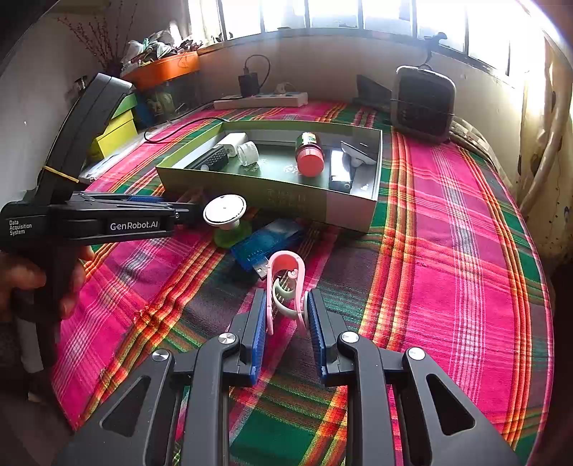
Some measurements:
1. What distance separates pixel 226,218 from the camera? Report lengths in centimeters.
Its depth is about 15.3 centimeters.
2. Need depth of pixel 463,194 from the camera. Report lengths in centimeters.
Looks like 20.3 centimeters.
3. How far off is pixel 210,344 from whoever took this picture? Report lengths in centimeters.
7.3 centimeters.
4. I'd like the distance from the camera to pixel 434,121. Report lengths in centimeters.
Close to 27.2 centimeters.
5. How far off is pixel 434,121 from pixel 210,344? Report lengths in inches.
Looks like 16.7 inches.
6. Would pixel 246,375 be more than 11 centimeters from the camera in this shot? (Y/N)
N
